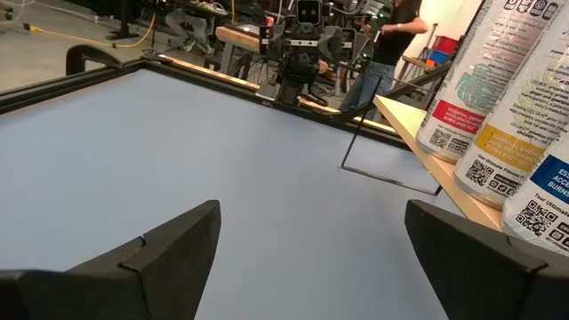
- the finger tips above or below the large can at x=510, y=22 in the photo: below
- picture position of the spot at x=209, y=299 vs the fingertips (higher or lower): lower
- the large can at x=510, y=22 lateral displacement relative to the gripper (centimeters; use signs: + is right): +16
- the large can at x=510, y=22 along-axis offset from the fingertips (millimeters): 150
